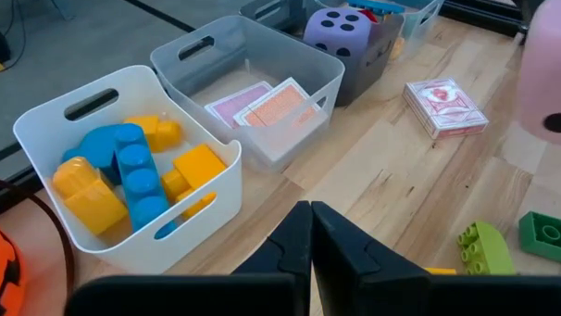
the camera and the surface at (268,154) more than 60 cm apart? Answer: No
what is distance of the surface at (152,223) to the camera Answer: 21.0 cm
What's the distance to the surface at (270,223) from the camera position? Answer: 29.5 cm
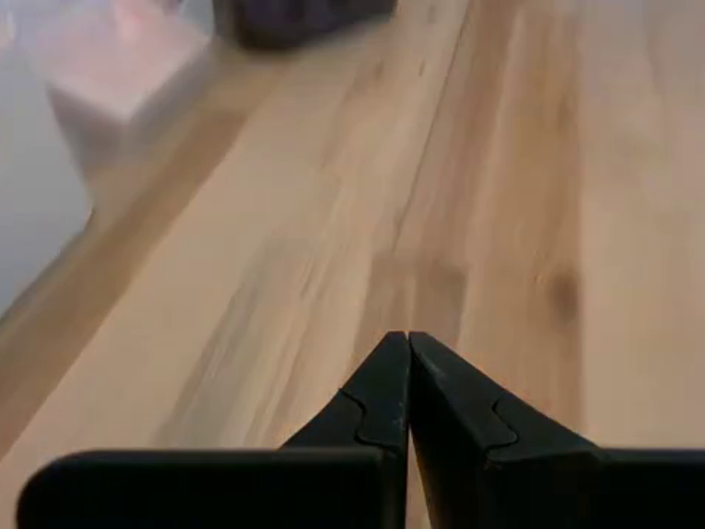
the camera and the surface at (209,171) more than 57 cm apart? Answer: No
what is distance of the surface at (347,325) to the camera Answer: 18.2 cm
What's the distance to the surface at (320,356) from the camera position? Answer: 17.3 cm
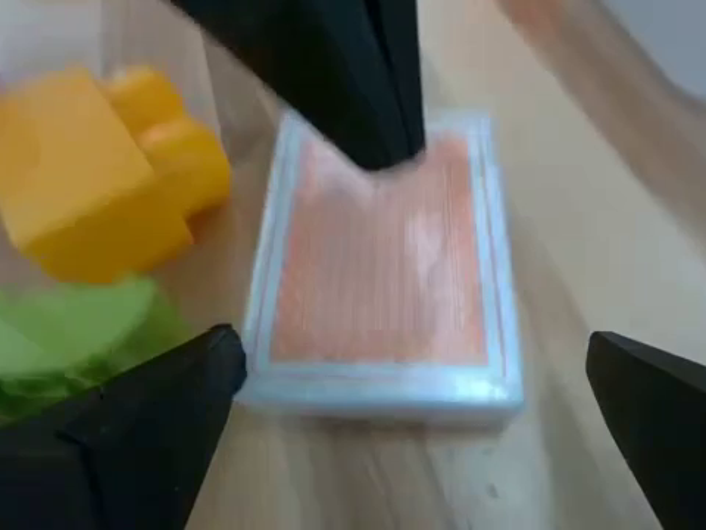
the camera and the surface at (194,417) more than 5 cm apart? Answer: Yes
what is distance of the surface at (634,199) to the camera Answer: 15.2 cm
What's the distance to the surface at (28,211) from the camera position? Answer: 12.3 cm
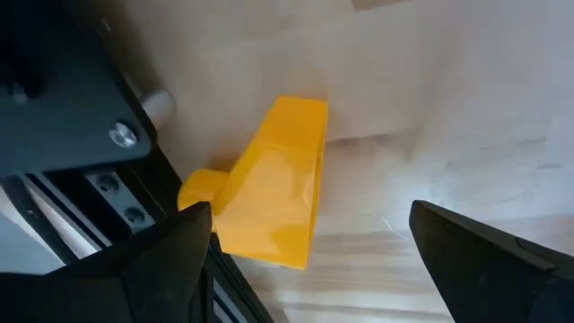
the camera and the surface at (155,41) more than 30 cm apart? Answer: No
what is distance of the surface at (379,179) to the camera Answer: 12.2 cm
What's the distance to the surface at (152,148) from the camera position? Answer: 10.1 cm
